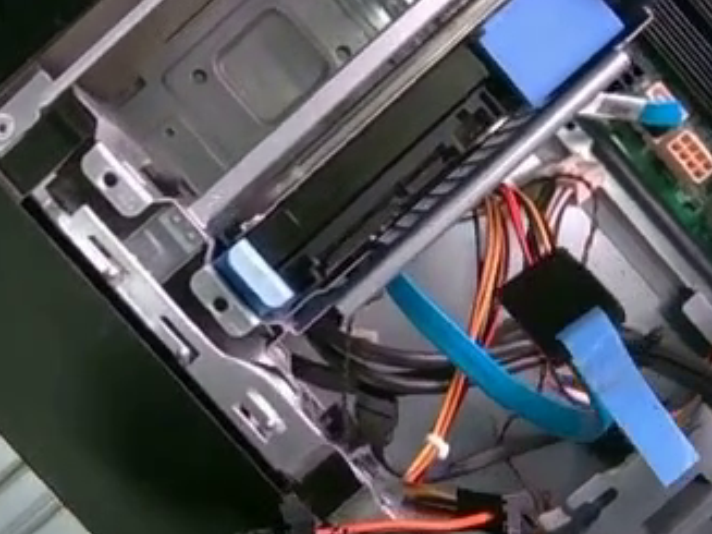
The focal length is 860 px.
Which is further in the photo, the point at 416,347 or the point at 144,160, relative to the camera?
the point at 416,347

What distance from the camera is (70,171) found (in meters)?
0.180

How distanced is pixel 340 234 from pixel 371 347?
0.307 feet

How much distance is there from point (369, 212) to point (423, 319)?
5.5cm

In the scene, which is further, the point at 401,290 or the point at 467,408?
the point at 467,408

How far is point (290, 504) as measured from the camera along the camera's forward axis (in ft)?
0.578

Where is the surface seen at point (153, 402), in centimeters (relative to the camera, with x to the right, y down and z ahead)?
(-4.1, 2.8, 17.3)

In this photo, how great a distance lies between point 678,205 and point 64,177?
9.97 inches

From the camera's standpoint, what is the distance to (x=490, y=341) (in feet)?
0.985

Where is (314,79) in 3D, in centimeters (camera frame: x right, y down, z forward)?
(-1.7, -7.4, 34.2)

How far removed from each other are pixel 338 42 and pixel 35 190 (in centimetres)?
19.4

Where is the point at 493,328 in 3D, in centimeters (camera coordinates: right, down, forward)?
(4.5, 2.0, 30.0)

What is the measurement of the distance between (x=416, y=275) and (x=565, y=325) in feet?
0.705

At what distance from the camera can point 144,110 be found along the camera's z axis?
1.096 feet

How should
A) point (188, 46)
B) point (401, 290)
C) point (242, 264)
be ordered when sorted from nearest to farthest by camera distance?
point (242, 264) → point (401, 290) → point (188, 46)

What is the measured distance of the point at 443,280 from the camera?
14.00 inches

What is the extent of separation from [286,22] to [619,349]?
23.5cm

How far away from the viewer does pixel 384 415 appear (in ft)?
0.946

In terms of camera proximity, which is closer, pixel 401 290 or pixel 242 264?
pixel 242 264

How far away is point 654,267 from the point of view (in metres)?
0.360

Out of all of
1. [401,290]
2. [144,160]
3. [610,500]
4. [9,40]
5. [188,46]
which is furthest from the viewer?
[188,46]

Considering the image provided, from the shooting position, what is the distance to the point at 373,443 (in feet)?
0.958

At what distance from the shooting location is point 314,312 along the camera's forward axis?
0.666ft
